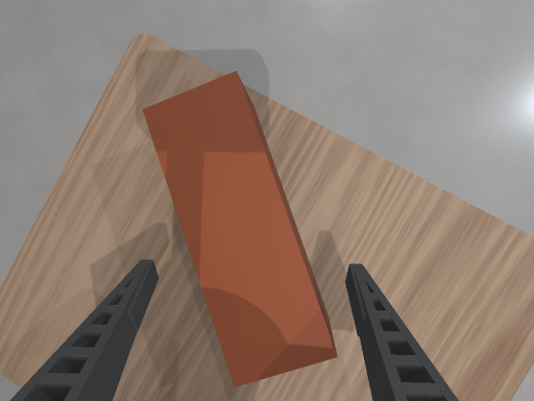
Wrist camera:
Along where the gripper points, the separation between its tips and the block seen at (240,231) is 0.9 cm.
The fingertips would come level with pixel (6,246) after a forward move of 5.3 cm.
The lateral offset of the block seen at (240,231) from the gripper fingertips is 0.5 cm to the left.
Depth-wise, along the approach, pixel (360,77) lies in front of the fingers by 9.9 cm.
